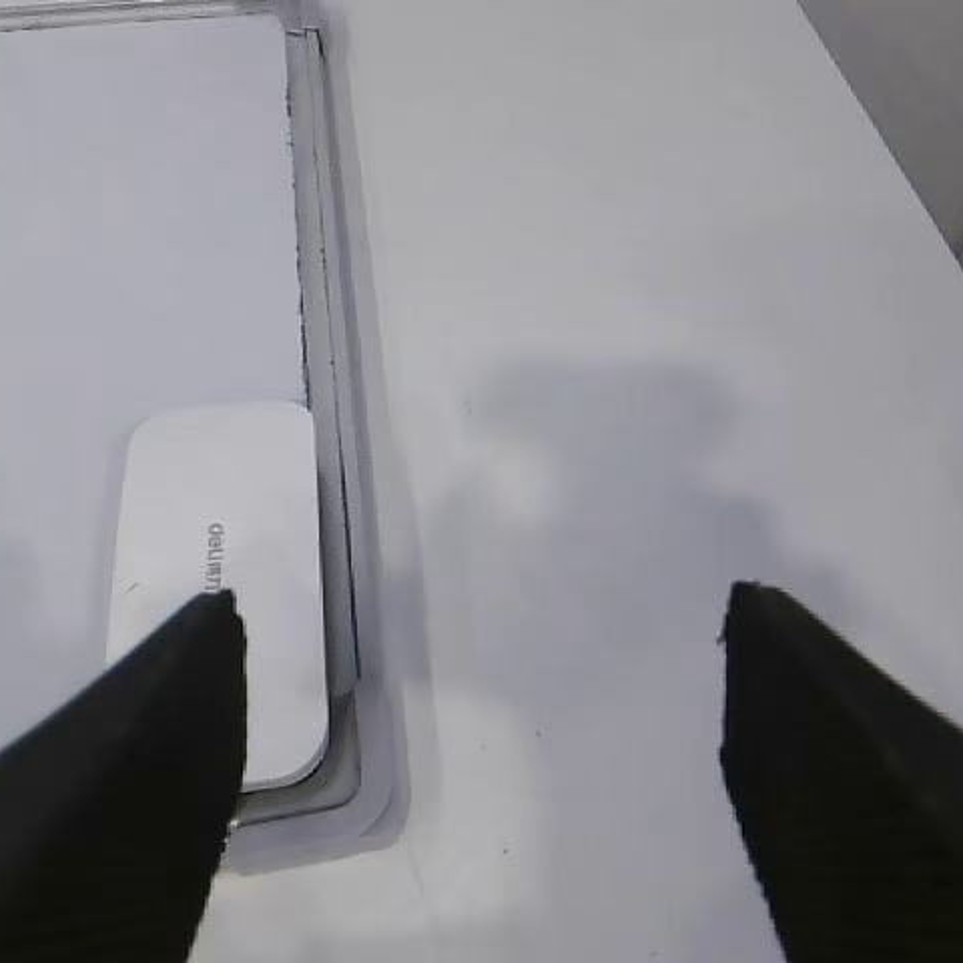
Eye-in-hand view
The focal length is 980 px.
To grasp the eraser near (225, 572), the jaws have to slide left.
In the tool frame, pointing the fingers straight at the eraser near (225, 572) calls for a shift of 0.07 metres left and 0.08 metres down.
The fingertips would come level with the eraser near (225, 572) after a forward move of 0.16 metres.
